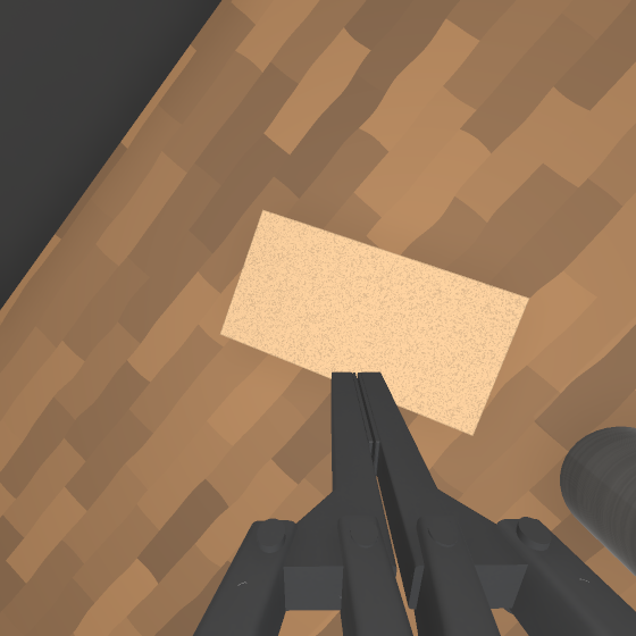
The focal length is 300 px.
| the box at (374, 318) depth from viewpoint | 22 cm |
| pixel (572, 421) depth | 23 cm |
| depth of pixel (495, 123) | 23 cm |
